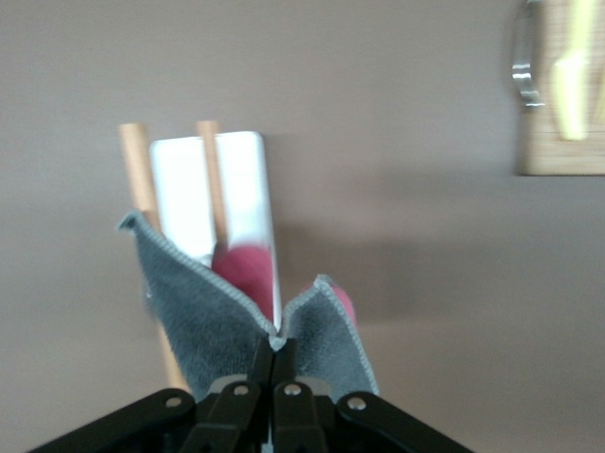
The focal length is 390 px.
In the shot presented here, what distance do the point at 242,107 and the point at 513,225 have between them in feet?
0.990

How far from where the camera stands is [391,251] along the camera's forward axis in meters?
0.403

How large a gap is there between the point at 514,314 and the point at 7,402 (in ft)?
1.861

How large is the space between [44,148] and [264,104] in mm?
227

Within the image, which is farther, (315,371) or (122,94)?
(122,94)

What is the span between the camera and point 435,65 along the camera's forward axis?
1.234 feet

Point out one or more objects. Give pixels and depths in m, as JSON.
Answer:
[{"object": "cloth", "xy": [213, 315], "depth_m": 0.202}, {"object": "white tray", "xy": [243, 185], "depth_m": 0.377}]

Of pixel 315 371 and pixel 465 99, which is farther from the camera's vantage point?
pixel 465 99

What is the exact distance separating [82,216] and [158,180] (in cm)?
9.5

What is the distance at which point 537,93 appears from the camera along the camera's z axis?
368 mm

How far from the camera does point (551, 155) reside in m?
0.373

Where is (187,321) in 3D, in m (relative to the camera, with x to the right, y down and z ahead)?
(-0.062, 0.051, 0.207)

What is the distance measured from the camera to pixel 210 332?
0.204 meters

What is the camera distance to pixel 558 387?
0.425 metres

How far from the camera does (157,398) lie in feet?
0.366

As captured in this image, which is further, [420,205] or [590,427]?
[590,427]

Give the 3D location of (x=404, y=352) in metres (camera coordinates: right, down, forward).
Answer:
(0.111, 0.137, 0.419)

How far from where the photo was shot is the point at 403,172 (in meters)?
0.391
